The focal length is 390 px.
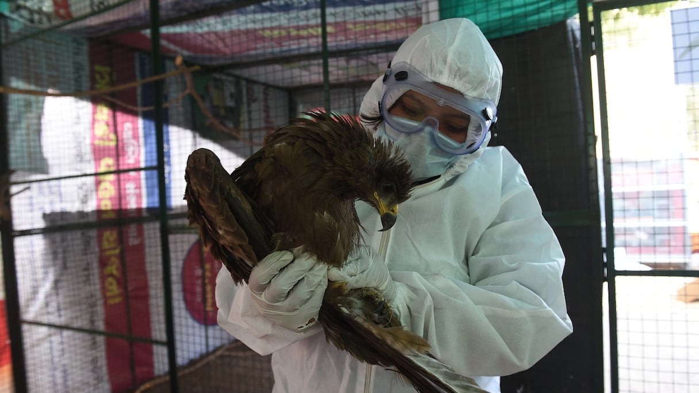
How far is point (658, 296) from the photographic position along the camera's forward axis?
2.48m

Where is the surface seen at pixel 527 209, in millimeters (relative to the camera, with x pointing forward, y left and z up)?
(1372, -620, -45)

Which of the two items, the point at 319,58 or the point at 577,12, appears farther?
the point at 319,58

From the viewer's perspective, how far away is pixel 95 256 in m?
4.31

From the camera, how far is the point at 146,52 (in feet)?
15.1

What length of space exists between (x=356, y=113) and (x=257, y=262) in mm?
2713

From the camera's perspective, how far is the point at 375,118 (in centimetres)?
155

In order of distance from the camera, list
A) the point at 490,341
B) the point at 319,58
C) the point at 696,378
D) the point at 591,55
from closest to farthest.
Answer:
the point at 490,341
the point at 591,55
the point at 696,378
the point at 319,58

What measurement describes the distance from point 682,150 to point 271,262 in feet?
8.00

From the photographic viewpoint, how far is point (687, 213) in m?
2.29

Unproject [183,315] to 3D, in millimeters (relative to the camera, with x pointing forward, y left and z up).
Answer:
(4805, 2023, -1455)

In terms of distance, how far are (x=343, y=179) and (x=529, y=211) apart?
0.70 metres

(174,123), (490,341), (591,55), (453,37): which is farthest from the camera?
(174,123)

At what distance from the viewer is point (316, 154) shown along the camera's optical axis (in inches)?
43.5

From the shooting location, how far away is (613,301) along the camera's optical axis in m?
2.19

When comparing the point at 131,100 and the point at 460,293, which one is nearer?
the point at 460,293

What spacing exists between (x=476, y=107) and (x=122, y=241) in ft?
14.1

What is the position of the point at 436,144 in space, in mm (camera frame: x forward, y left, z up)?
(1372, -303, 181)

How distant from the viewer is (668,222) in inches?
88.4

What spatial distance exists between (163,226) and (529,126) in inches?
113

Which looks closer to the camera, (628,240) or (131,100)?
(628,240)

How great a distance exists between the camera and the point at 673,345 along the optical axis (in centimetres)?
237

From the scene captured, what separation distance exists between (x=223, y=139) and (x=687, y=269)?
4.43m
